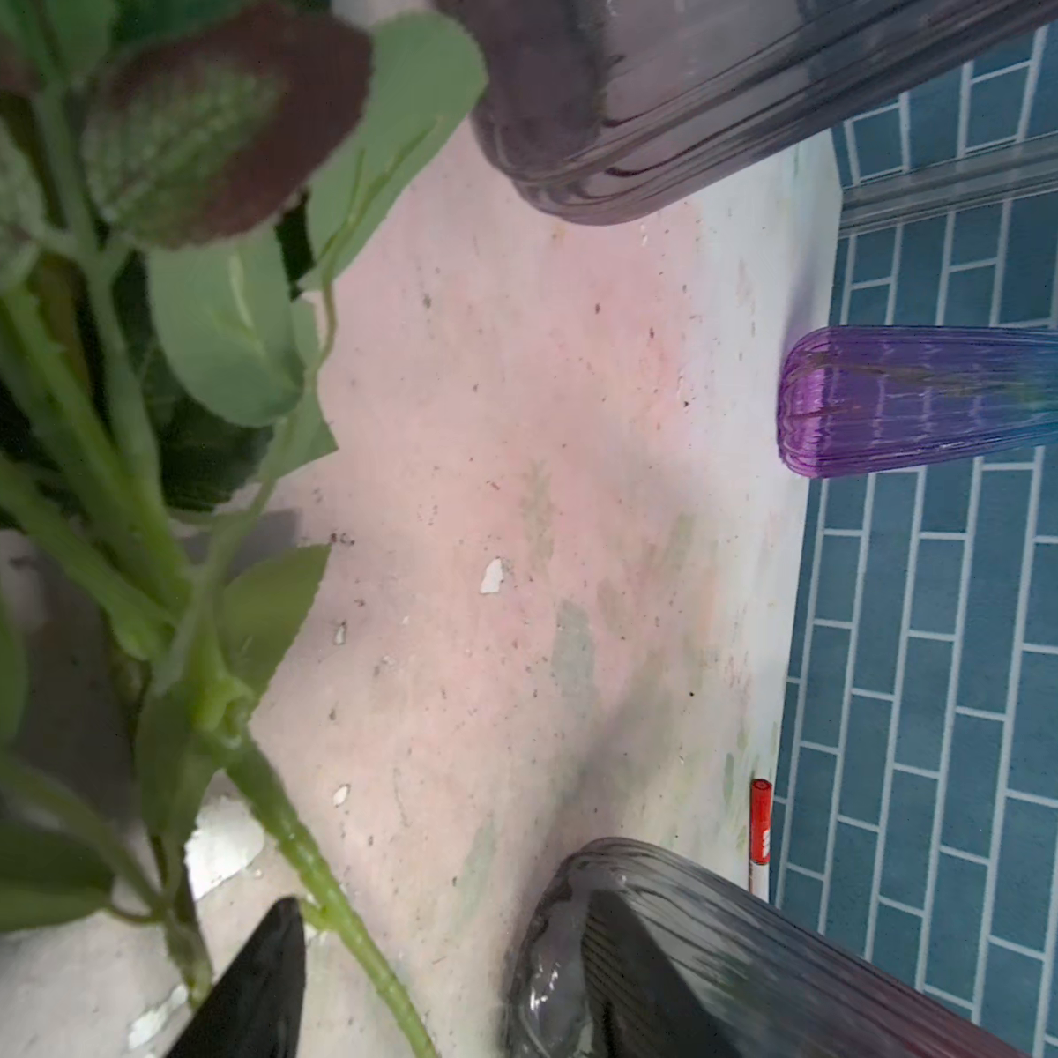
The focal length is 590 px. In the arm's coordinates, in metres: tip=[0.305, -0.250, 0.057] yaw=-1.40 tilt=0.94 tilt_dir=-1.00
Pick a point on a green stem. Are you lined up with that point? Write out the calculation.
Green stem: pixel (310, 865)
Where the gripper would land if lowered vertically: (273, 829)
Offset right in the image: about 0.012 m
Offset up in the image: about -0.014 m
Image right, in the arm's axes = (cos(yaw), sin(yaw)) = (cos(-1.40), sin(-1.40)) = (0.170, -0.985)
Image up, in the arm's axes = (-sin(yaw), cos(yaw)) = (0.985, 0.170)
Move = offset right * image right + offset up * image up = 0.012 * (0.170, -0.985) + (-0.014) * (0.985, 0.170) = (-0.012, -0.014) m
Goal = tip + move = (0.305, -0.250) + (-0.012, -0.014) = (0.293, -0.264) m
Distance to move = sqrt((-0.012)^2 + (-0.014)^2) = 0.018 m
Lined up (within 0.02 m)? 0.018 < 0.02, so yes
